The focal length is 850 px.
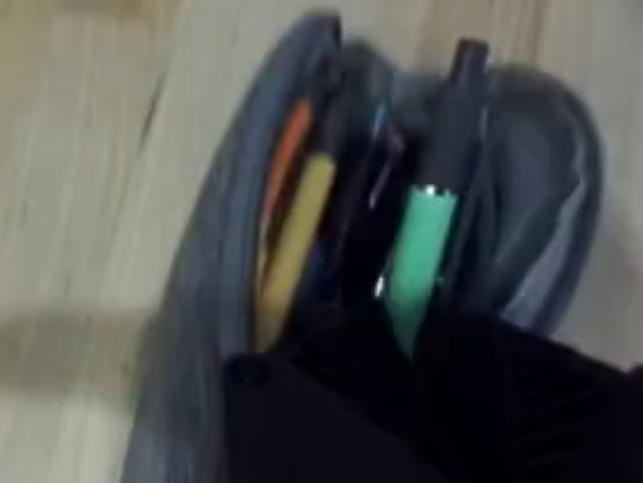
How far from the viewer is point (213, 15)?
1.049 feet

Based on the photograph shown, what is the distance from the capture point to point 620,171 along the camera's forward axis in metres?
0.329

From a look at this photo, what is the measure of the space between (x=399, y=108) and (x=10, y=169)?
13.8 centimetres

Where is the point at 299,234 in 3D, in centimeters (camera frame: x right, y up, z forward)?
(-0.7, 0.2, 26.0)

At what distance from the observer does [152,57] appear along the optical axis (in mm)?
312

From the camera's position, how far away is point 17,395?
0.909ft

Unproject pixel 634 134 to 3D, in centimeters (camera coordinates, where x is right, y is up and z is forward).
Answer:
(11.4, 3.9, 33.3)

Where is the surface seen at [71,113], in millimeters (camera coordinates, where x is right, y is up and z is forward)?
(-92, 47, 302)

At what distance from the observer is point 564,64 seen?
33.6 centimetres

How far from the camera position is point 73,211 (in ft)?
0.966

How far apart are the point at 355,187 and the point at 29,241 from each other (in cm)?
11.6

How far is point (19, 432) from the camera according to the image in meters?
0.275

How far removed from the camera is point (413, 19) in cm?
33.1

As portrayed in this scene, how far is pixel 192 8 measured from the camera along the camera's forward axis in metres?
0.319

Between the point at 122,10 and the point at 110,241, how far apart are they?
90 mm
